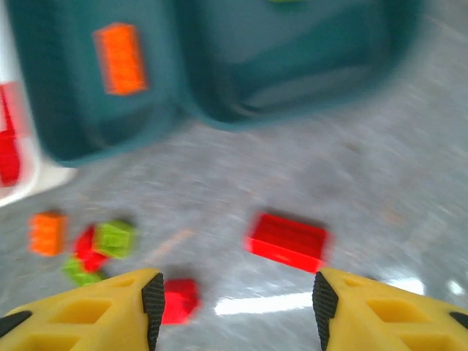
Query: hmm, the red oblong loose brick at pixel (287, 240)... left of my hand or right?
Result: right
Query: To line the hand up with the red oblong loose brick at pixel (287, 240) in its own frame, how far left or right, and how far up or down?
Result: 40 millimetres right / 77 millimetres down
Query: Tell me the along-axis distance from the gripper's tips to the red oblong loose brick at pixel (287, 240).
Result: 115 millimetres
